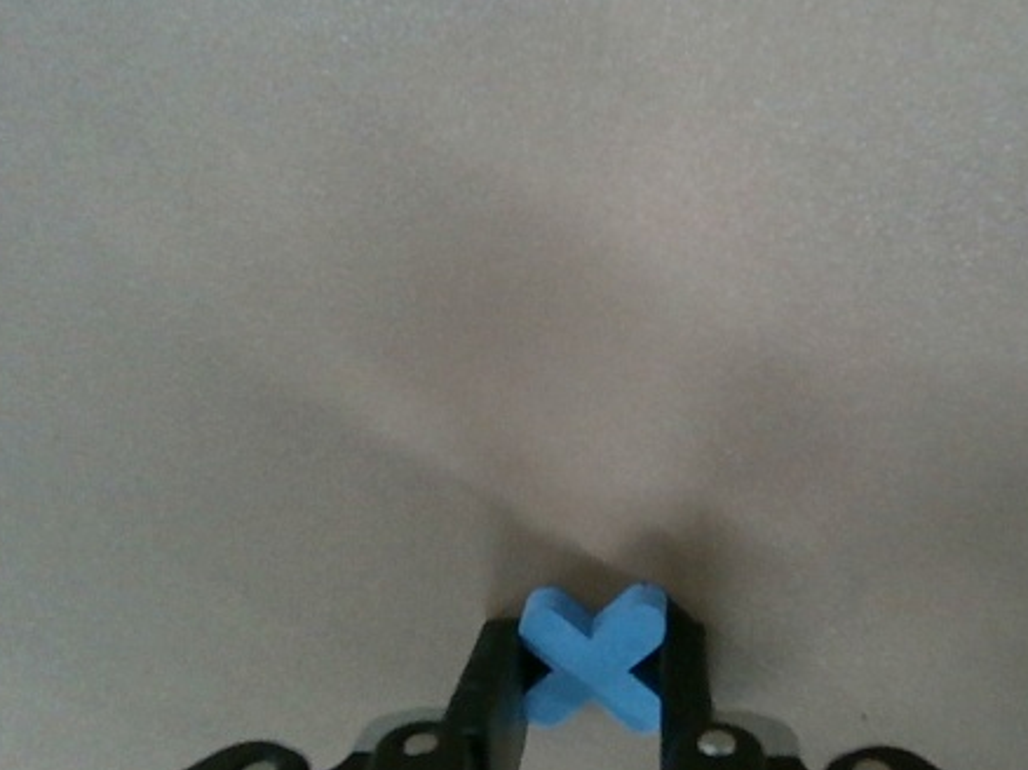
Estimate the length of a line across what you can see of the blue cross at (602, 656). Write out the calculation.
Physical span ~ 1.9 cm
Opposite edges: (530, 654), (647, 658)
Span in pixels = sqrt((647 - 530)**2 + (658 - 654)**2) = 117 px
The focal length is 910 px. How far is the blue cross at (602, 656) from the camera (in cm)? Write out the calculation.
Distance = focal length * physical span / span in pixels = 910 * 1.9 / 117 = 14.8 cm
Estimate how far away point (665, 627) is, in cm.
15.0
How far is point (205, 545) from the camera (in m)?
0.15
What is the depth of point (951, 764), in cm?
15.9
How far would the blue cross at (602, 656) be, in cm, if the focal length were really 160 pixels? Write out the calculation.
Distance = focal length * physical span / span in pixels = 160 * 1.9 / 117 = 2.6 cm
